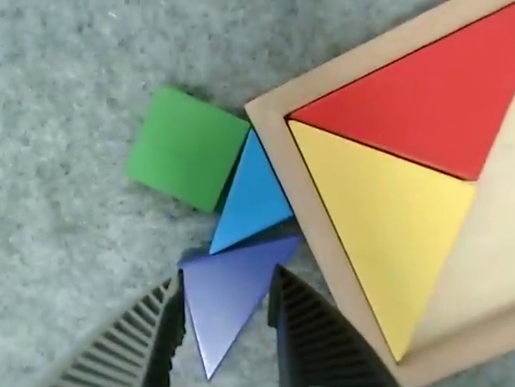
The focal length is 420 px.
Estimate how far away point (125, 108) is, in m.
0.159
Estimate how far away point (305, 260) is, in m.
0.161
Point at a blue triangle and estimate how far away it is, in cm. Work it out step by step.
Pixel: (256, 205)
Edge pixels: (229, 190), (291, 212)
Span in pixels = sqrt((291 - 229)**2 + (212 - 190)**2) = 66 px
Physical span ~ 2.4 cm
Depth = focal length * physical span / span in pixels = 420 * 2.4 / 66 = 15.3 cm
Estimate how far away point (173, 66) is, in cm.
15.6
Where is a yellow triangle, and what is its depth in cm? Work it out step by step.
Pixel: (397, 211)
Edge pixels: (341, 242), (469, 183)
Span in pixels = sqrt((469 - 341)**2 + (242 - 183)**2) = 141 px
Physical span ~ 4.8 cm
Depth = focal length * physical span / span in pixels = 420 * 4.8 / 141 = 14.3 cm
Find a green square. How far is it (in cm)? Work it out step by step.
Pixel: (188, 145)
Edge pixels: (166, 193), (206, 103)
Span in pixels = sqrt((206 - 166)**2 + (193 - 103)**2) = 98 px
Physical span ~ 3.5 cm
Depth = focal length * physical span / span in pixels = 420 * 3.5 / 98 = 15.0 cm
